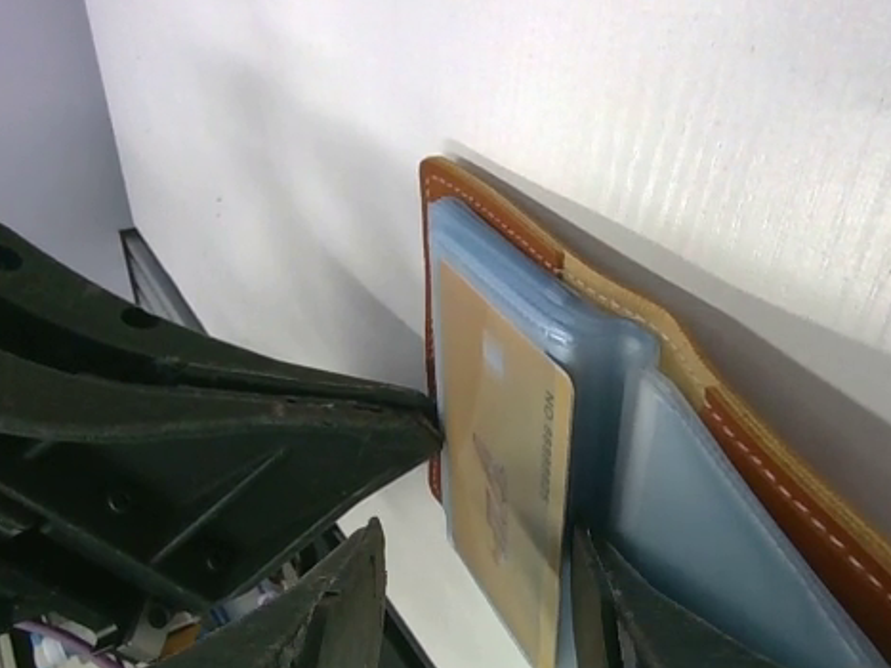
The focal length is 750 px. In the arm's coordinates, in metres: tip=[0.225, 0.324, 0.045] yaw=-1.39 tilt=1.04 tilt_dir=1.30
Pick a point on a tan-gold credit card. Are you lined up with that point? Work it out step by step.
Tan-gold credit card: at (508, 397)
Spot straight below the gripper: (524, 526)
Error right in the picture ≈ -0.003 m
Error up in the picture ≈ 0.028 m
Picture right, in the arm's axes = (cos(yaw), sin(yaw)) = (cos(-1.39), sin(-1.39)) = (0.180, -0.984)
Picture up, in the arm's axes = (-sin(yaw), cos(yaw)) = (0.984, 0.180)
Move = error right × picture right + error up × picture up = -0.003 × (0.180, -0.984) + 0.028 × (0.984, 0.180) = (0.027, 0.008) m
Goal = tip + move = (0.225, 0.324) + (0.027, 0.008) = (0.252, 0.332) m
Length of the move = √(0.027² + 0.008²) = 0.028 m
Lined up (within 0.02 m)? 0.028 ≥ 0.02, so no
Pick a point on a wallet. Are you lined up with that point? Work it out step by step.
Wallet: at (741, 489)
Spot straight below the gripper: (524, 526)
Error right in the picture ≈ 0.049 m
Error up in the picture ≈ 0.032 m
Picture right, in the arm's axes = (cos(yaw), sin(yaw)) = (cos(-1.39), sin(-1.39)) = (0.180, -0.984)
Picture up, in the arm's axes = (-sin(yaw), cos(yaw)) = (0.984, 0.180)
Move = error right × picture right + error up × picture up = 0.049 × (0.180, -0.984) + 0.032 × (0.984, 0.180) = (0.040, -0.042) m
Goal = tip + move = (0.225, 0.324) + (0.040, -0.042) = (0.265, 0.282) m
Length of the move = √(0.040² + (-0.042)²) = 0.058 m
Lined up (within 0.02 m)? 0.058 ≥ 0.02, so no
